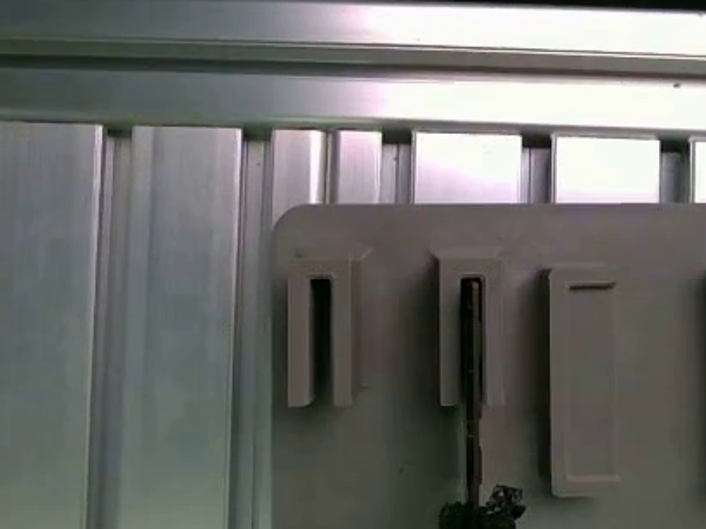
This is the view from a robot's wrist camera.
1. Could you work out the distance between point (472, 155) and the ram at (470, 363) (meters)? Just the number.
0.060
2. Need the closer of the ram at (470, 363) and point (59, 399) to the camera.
ram at (470, 363)
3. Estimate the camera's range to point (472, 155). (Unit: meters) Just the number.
0.189
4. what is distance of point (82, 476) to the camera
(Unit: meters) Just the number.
0.200
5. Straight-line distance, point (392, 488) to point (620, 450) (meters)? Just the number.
0.062
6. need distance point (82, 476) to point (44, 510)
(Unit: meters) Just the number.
0.014
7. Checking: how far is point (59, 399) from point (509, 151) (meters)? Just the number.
0.143
